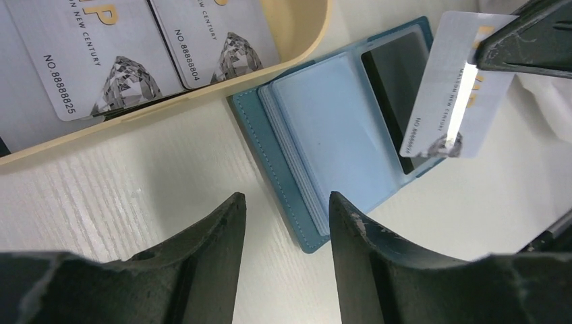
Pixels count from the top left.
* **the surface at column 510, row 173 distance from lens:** 10 inches
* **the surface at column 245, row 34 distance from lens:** 6 inches
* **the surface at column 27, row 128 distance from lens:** 5 inches
